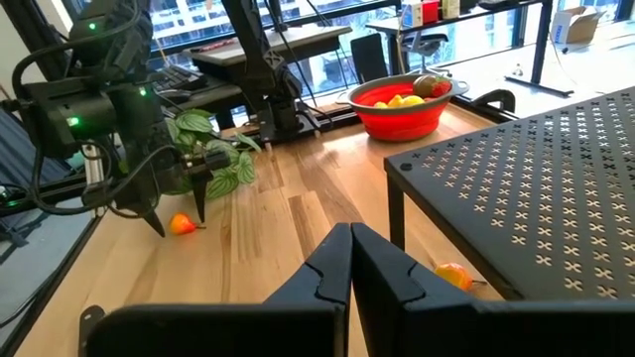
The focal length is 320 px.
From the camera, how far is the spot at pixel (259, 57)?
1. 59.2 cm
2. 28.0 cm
1
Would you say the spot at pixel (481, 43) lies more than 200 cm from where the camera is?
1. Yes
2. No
1
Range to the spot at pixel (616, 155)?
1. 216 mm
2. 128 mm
1
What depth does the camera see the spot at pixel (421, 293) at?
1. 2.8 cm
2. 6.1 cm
2
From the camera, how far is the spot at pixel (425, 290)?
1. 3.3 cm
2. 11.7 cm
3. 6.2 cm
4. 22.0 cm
3
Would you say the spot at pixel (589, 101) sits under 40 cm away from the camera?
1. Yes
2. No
1
